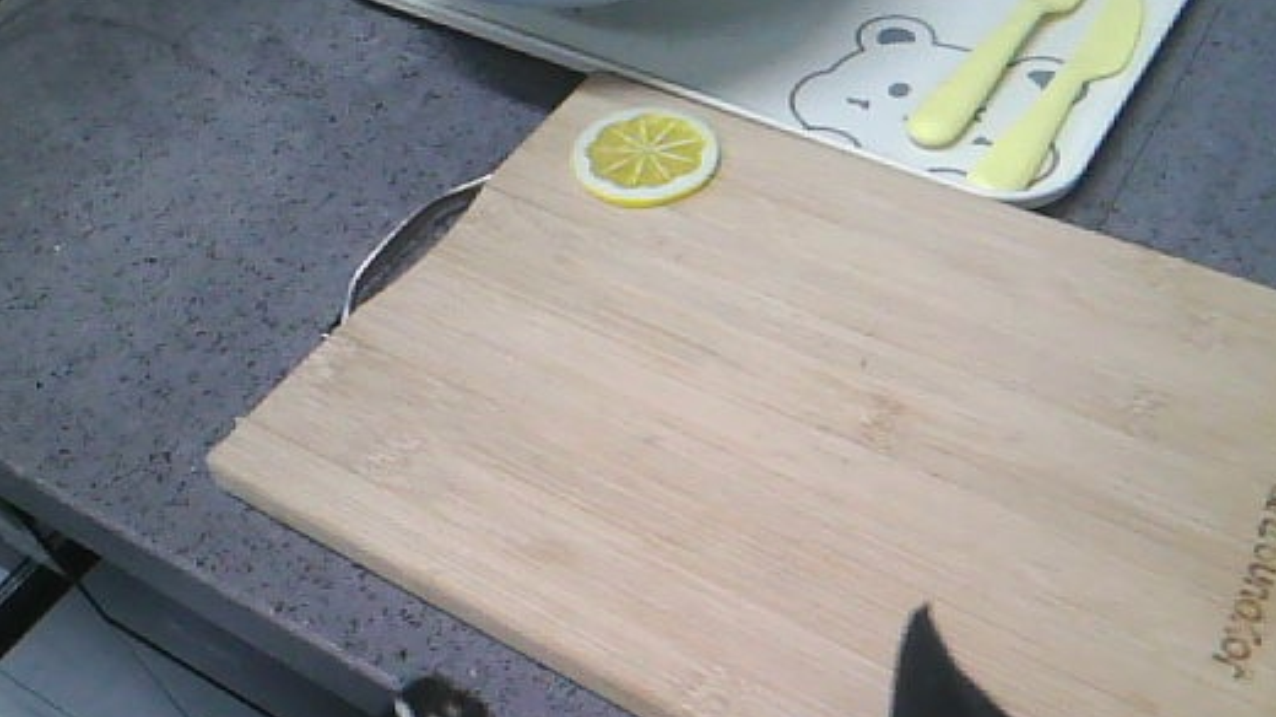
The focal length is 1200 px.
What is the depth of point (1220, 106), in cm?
50.6
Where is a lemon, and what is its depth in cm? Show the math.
Pixel: (644, 158)
Edge pixels: (572, 157), (717, 157)
Size in pixels = 717 - 572 = 145 px
True size ≈ 5.7 cm
Distance = focal length · true size / size in pixels = 1200 · 5.7 / 145 = 47.2 cm
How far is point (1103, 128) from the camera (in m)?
0.485
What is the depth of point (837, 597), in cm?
35.2
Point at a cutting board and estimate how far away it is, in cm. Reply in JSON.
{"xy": [688, 443], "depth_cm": 38.9}
